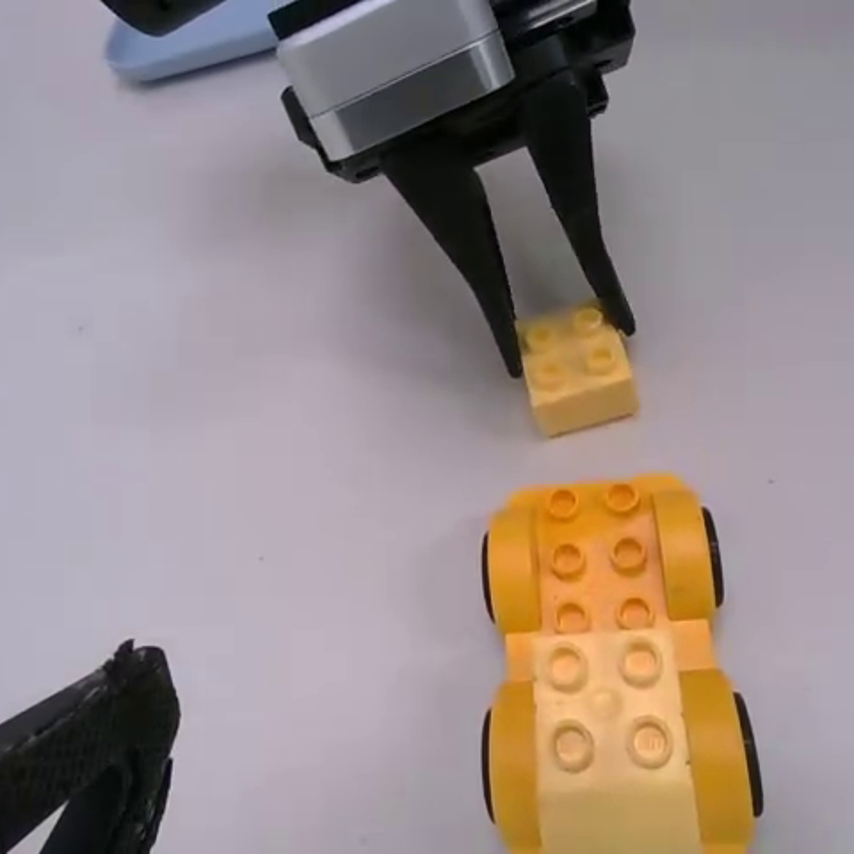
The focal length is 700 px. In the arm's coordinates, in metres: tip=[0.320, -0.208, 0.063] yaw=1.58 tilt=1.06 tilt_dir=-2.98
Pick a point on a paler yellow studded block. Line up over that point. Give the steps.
Paler yellow studded block: pixel (612, 705)
Where the gripper would land: (584, 754)
Offset right in the image ≈ 0.007 m
Offset up in the image ≈ 0.010 m
Image right, in the arm's axes = (cos(yaw), sin(yaw)) = (cos(1.58), sin(1.58)) = (-0.009, 1.000)
Image up, in the arm's axes = (-sin(yaw), cos(yaw)) = (-1.000, -0.009)
Move = offset right × image right + offset up × image up = 0.007 × (-0.009, 1.000) + 0.010 × (-1.000, -0.009) = (-0.010, 0.007) m
Target = tip + move = (0.320, -0.208) + (-0.010, 0.007) = (0.310, -0.201) m
Length of the move = √((-0.010)² + 0.007²) = 0.012 m
Lined up before moving (within 0.02 m)? 0.012 < 0.02, so yes
